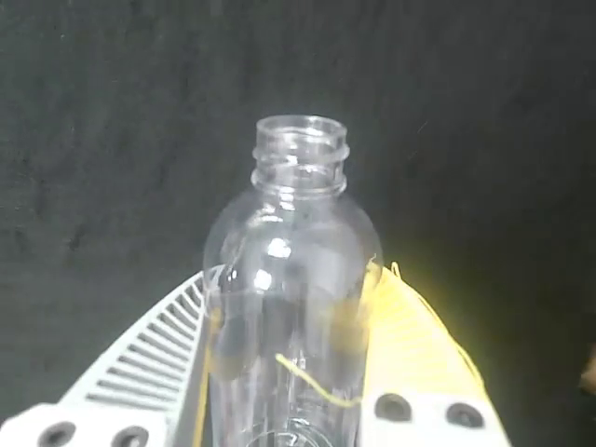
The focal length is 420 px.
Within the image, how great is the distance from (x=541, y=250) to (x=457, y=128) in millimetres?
62

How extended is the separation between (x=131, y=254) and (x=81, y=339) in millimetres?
47

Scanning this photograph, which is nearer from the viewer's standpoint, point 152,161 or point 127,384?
point 127,384

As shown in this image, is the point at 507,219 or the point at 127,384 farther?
the point at 507,219

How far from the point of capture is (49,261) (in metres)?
0.21

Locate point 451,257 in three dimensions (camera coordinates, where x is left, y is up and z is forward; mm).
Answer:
(-70, -17, 181)

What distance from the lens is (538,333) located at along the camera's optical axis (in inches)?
6.91

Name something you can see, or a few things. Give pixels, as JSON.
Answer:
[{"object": "uncapped bottle", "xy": [297, 215]}]

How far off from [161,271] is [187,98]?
82mm

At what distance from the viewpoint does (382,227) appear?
185 mm

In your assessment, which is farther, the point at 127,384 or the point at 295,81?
the point at 295,81

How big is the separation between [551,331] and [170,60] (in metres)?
0.21

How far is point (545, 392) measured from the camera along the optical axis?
0.573 feet

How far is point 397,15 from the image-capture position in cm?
18.6

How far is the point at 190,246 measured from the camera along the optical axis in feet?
0.65

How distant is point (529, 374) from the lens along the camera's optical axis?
0.575ft

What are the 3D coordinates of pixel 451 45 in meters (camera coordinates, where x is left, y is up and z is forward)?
(-0.070, 0.074, 0.183)

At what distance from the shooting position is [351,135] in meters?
0.19
